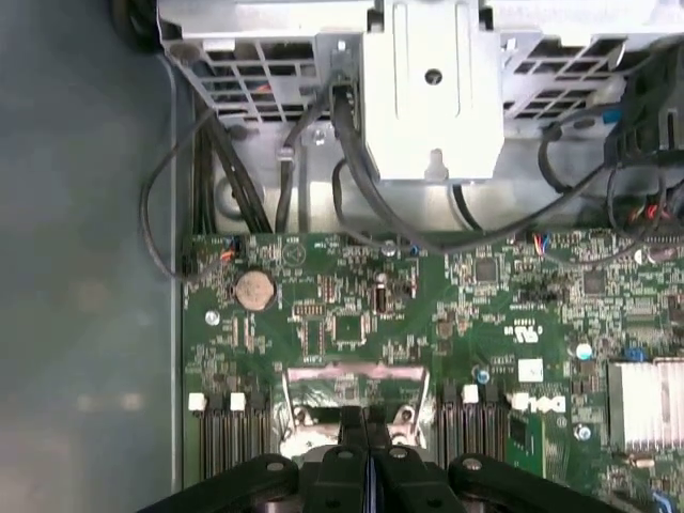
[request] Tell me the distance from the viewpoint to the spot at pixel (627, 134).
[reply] 17.0 centimetres.
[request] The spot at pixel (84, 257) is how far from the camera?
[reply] 14.4 centimetres.
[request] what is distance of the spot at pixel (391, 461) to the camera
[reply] 11.1 centimetres.
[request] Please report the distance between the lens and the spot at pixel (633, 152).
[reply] 16.8 centimetres.
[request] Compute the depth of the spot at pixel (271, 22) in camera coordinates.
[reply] 15.0 centimetres.
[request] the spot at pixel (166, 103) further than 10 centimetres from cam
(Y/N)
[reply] Y.
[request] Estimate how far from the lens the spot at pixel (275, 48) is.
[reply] 16.0 centimetres.
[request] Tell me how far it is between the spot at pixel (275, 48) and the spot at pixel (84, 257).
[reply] 10.2 centimetres.
